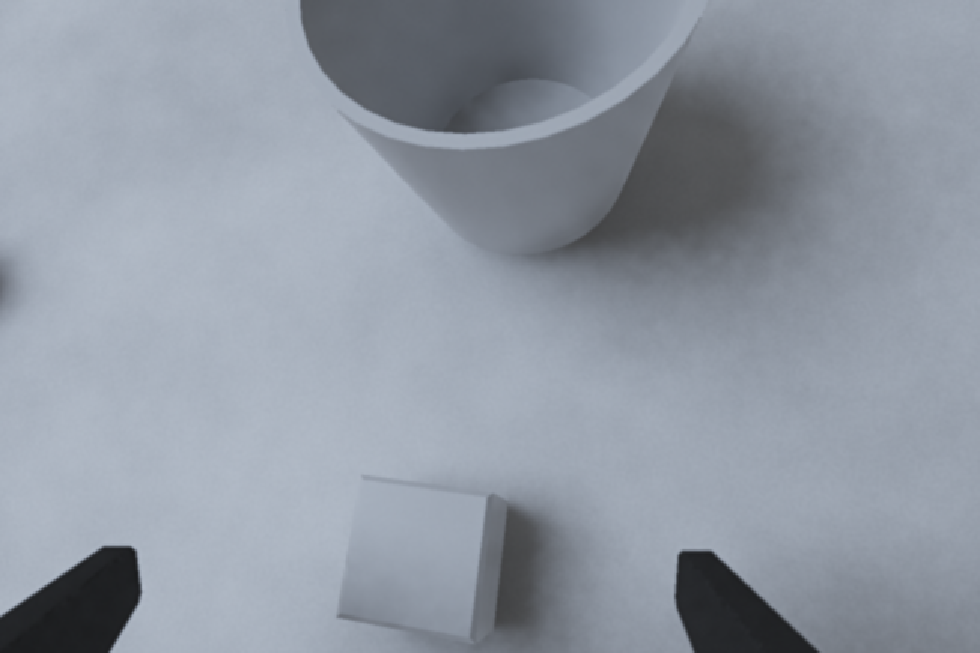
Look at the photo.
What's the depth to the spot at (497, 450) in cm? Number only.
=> 18
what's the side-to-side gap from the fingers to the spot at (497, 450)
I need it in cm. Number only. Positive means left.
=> -2
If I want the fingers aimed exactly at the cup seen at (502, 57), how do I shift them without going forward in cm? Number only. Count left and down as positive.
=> [-2, -10]
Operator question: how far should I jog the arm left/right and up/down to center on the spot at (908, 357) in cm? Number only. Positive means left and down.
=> [-12, -3]
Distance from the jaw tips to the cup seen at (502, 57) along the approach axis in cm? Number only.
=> 10
